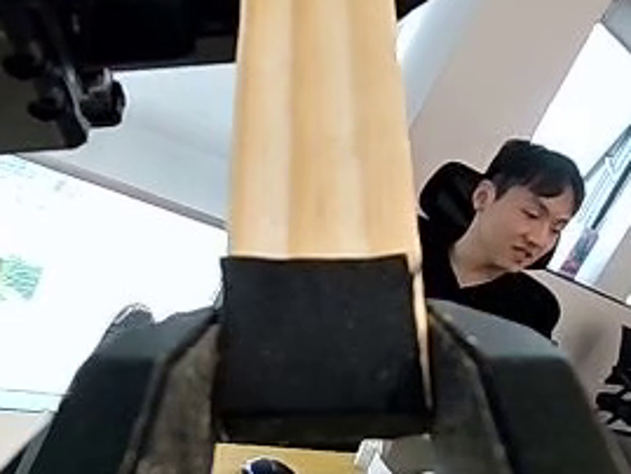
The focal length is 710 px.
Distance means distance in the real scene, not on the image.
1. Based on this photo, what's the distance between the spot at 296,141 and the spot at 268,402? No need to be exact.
About 5 centimetres
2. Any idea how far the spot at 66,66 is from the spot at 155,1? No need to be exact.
About 3 centimetres
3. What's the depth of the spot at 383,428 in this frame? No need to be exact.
About 9 centimetres
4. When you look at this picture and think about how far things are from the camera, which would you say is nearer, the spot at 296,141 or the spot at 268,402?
The spot at 268,402
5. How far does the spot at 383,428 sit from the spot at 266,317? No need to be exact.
About 2 centimetres
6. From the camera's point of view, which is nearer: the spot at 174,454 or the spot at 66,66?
The spot at 174,454
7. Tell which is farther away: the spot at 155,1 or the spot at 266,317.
The spot at 155,1
